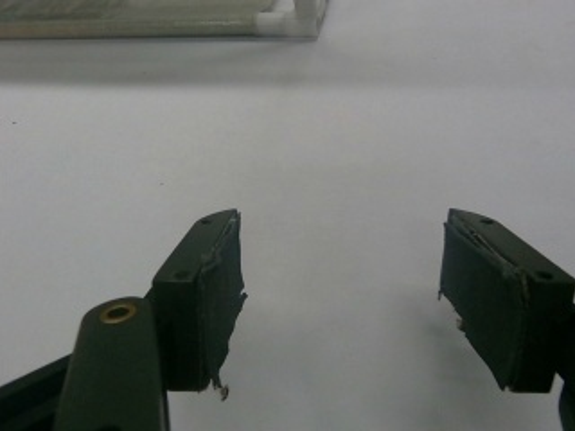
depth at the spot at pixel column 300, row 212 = 0.148 m
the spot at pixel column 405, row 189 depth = 0.147 m
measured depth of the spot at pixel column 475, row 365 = 0.109 m
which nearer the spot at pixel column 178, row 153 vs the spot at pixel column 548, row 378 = The spot at pixel column 548, row 378
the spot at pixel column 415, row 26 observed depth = 0.204 m
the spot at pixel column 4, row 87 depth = 0.232 m
